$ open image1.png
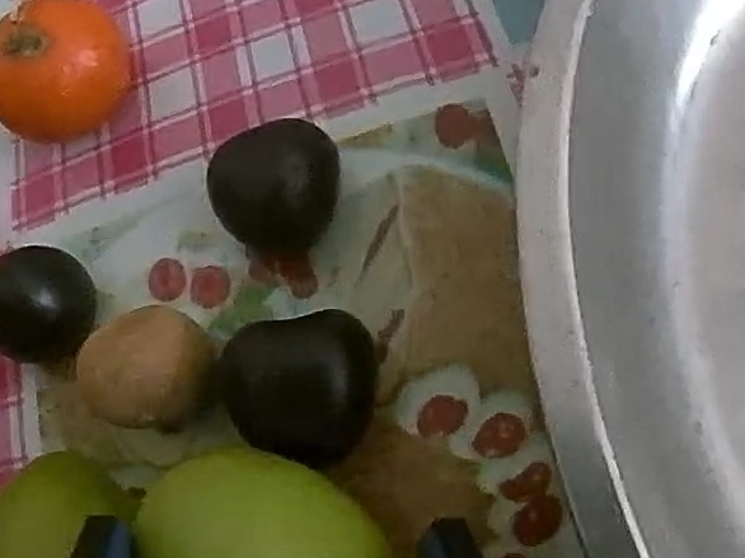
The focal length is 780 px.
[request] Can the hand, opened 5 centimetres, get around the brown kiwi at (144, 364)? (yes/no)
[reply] Yes.
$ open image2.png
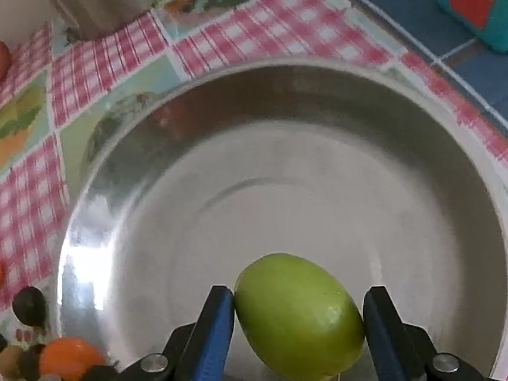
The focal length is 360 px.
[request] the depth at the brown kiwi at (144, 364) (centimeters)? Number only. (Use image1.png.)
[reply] 14.2
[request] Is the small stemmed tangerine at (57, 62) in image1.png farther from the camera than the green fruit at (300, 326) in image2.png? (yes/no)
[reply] Yes.
